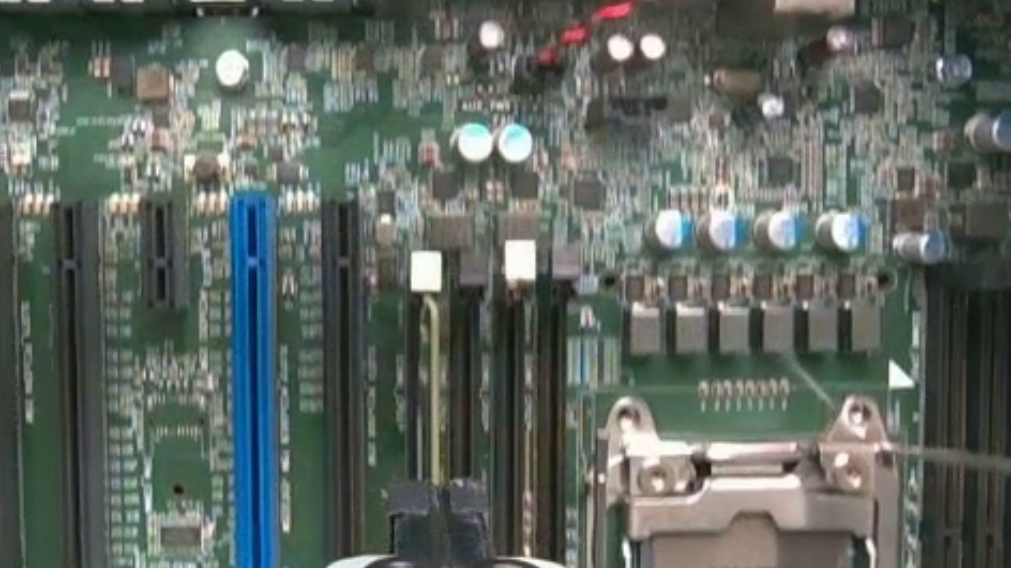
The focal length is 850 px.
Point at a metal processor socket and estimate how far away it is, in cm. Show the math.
Pixel: (750, 504)
Opposite edges: (613, 526), (898, 526)
Apparent span = 898 - 613 = 285 px
Physical span ≈ 6.9 cm
Distance = focal length × physical span / apparent span = 850 × 6.9 / 285 = 20.6 cm
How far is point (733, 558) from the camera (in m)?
0.200
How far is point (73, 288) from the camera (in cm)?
19.2
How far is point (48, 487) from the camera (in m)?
0.200
